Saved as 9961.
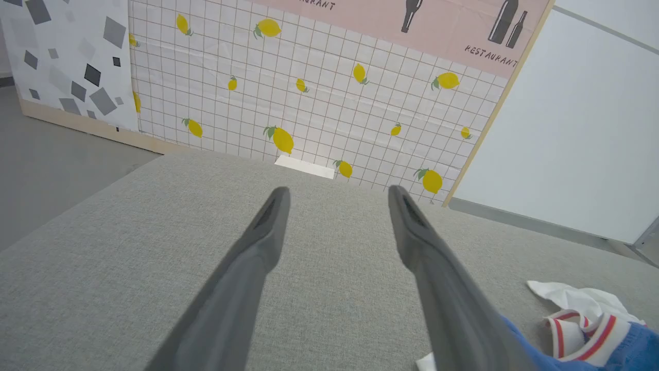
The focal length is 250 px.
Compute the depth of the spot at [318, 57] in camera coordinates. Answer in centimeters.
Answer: 78 cm
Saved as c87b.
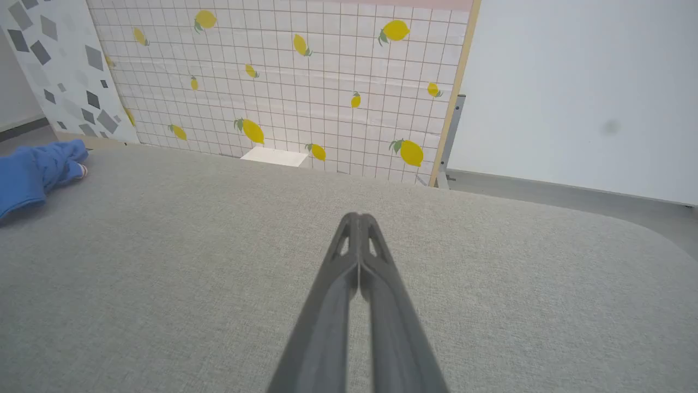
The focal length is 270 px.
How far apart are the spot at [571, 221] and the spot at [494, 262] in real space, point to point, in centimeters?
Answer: 18 cm
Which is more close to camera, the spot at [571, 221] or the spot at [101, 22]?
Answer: the spot at [571, 221]
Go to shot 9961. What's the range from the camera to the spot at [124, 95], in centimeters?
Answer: 89 cm
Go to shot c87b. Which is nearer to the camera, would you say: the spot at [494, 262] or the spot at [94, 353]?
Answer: the spot at [94, 353]
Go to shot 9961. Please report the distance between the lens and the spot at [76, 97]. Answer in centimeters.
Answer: 91 cm
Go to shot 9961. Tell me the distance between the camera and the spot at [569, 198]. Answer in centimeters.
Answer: 110 cm
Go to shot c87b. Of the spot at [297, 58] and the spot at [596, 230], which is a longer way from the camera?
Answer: the spot at [297, 58]
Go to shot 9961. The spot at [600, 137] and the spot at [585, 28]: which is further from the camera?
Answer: the spot at [600, 137]
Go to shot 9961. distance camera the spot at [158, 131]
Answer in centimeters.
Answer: 95 cm
